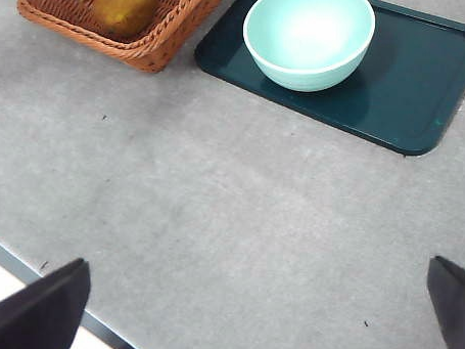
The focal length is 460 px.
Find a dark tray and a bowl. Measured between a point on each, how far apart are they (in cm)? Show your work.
Dark tray: pixel (399, 101), depth: about 43.4 cm
Bowl: pixel (308, 30), depth: about 47.4 cm
Offset across the image: about 11.3 cm
Depth offset = 47.4 - 43.4 = 4.0 cm
Distance = sqrt(offset across the image^2 + depth offset^2) = sqrt(11.3^2 + 4.0^2) = 12.0 cm
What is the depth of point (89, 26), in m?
0.540
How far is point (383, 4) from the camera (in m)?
0.499
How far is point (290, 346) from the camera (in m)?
0.341
